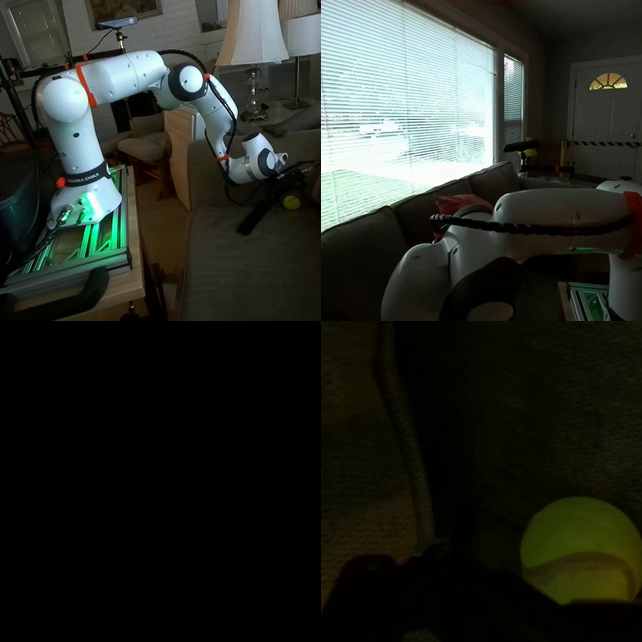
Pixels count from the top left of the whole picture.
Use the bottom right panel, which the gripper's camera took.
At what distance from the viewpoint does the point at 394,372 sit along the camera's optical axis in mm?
185

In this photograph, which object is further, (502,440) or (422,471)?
(502,440)

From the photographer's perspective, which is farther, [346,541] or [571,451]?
[571,451]

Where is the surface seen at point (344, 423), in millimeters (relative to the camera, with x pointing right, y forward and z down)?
(-53, 155, -23)

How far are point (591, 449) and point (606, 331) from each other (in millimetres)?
57

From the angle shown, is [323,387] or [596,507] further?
[596,507]

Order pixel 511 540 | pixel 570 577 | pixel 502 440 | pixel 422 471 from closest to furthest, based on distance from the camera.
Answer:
1. pixel 570 577
2. pixel 422 471
3. pixel 502 440
4. pixel 511 540

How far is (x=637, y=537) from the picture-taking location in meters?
0.180

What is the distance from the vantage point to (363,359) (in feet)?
0.515

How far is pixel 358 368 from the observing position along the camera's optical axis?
0.155 m

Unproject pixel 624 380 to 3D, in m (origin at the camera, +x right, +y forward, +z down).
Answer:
(0.068, 0.177, -0.048)

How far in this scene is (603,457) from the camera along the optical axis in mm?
192

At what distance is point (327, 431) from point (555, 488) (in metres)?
0.121

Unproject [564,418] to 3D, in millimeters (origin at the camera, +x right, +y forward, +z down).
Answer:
(43, 196, -32)

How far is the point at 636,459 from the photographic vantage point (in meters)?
0.185

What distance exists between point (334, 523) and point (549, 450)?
0.111 meters

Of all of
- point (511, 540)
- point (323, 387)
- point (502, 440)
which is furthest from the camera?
point (511, 540)

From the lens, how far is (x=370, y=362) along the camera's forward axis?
16.5 centimetres

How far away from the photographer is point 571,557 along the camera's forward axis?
17.1 centimetres

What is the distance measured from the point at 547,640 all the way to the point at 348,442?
0.389 feet

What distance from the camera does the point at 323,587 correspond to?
175 mm

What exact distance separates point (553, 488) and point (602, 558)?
0.056 meters
